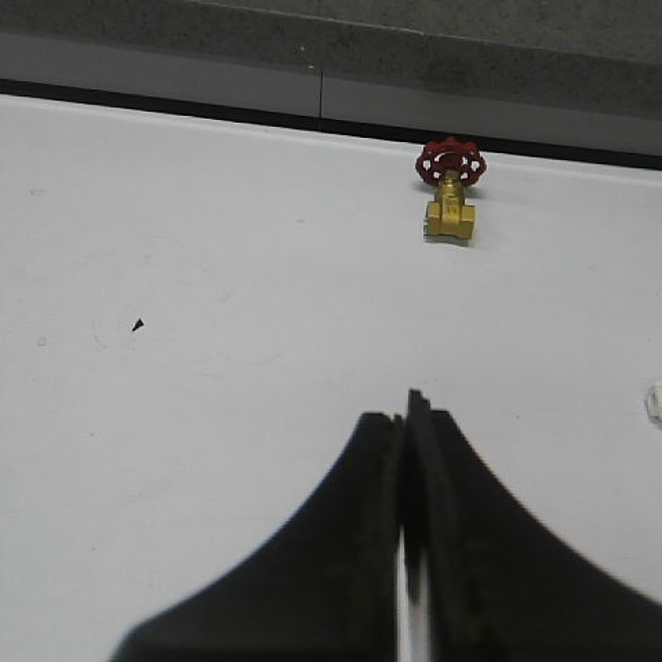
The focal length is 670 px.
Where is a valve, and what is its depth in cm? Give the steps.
Position in the image: (451, 164)
Opposite edges: (443, 235), (454, 138)
Size in the image = √((454 − 443)² + (235 − 138)²) = 98 px
Physical size ≈ 7.2 cm
Distance from the camera = focal length × physical size ÷ size in the image = 670 × 7.2 ÷ 98 = 49.2 cm
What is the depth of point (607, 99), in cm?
53.4
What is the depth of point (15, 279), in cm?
42.0
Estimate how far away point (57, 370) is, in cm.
37.7
